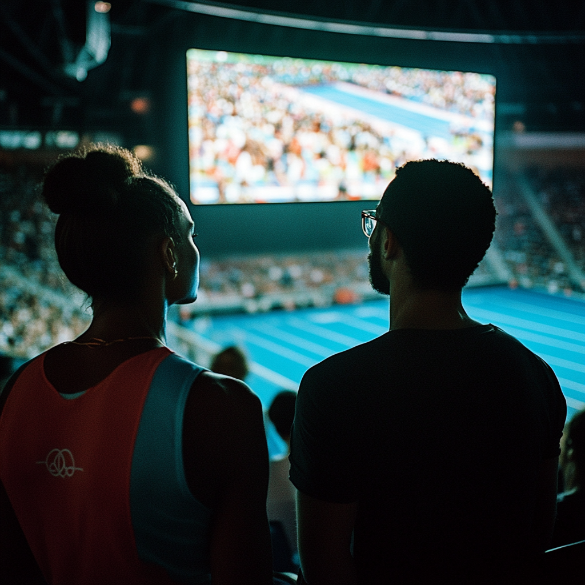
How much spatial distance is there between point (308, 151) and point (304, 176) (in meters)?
0.35

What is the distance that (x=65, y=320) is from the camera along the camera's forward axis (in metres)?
9.66

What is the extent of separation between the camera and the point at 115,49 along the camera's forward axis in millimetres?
10453

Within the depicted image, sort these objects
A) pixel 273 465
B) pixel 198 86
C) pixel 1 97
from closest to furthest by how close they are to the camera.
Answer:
1. pixel 273 465
2. pixel 198 86
3. pixel 1 97

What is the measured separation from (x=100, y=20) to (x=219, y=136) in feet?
8.31

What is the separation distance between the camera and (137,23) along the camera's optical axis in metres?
9.59

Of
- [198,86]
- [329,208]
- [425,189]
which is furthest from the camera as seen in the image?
[329,208]

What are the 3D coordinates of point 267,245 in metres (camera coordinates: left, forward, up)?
(0.33, 7.80, 0.60)

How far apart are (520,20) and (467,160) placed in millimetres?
2764

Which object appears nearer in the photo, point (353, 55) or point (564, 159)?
point (353, 55)

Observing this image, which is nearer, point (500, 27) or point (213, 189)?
point (213, 189)

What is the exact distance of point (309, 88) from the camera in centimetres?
710

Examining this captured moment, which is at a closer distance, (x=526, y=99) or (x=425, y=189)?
(x=425, y=189)

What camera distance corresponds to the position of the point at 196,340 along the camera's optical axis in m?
8.84

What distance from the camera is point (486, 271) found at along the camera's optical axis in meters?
14.8

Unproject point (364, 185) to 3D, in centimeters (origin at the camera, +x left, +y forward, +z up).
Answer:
(-87, 733, 129)

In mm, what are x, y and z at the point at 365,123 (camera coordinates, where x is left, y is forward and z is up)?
(-881, 7270, 2026)

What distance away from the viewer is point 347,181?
7.24m

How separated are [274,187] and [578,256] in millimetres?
10196

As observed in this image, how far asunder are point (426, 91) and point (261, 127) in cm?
200

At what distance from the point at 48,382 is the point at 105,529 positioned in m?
0.21

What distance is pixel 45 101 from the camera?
424 inches

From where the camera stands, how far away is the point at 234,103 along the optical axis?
22.3 ft
